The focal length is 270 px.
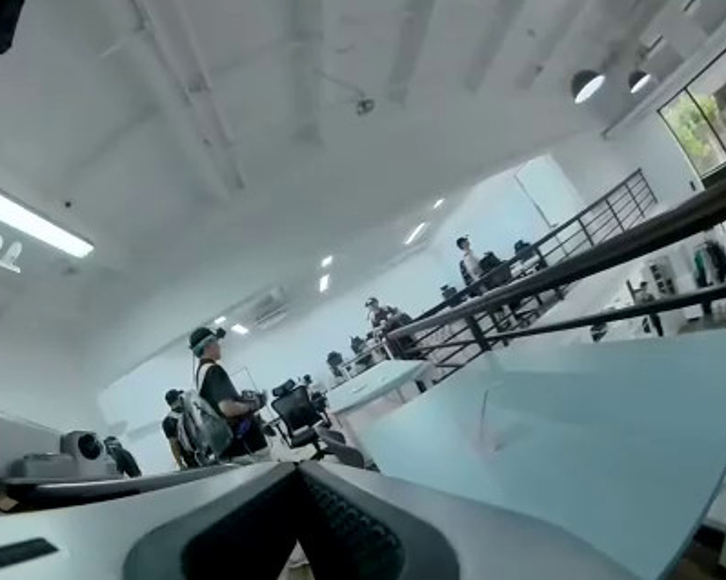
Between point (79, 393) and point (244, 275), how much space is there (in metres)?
2.602

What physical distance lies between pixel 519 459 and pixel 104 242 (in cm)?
366.4

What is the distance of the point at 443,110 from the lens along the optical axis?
4.219 metres

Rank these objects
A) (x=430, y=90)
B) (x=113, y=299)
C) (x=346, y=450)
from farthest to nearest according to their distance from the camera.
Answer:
(x=430, y=90) > (x=113, y=299) > (x=346, y=450)

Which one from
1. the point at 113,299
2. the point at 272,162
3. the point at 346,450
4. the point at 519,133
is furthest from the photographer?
the point at 519,133

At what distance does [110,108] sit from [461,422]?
298.9 centimetres

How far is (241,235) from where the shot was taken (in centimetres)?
314.8

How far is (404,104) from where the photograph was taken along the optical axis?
4041mm

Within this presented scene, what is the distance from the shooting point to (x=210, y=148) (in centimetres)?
235.3

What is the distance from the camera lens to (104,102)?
4.362 feet

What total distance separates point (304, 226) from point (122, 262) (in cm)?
235.1

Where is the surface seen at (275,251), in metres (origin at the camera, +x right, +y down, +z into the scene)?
(-1.048, -0.488, 3.237)

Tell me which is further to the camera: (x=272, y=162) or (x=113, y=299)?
(x=272, y=162)

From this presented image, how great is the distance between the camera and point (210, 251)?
9.862ft

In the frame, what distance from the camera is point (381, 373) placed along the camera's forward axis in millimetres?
2528

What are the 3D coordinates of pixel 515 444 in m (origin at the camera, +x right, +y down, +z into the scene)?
(0.398, 0.363, 0.601)

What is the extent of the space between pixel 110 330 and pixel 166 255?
1.216 m

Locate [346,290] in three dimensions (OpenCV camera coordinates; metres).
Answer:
(-0.378, -0.005, 6.514)

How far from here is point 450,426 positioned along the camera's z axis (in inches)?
34.84

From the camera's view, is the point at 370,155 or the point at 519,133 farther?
the point at 519,133

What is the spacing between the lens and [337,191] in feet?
11.830

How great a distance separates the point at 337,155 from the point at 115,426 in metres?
4.722

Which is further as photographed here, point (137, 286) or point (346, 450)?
point (137, 286)
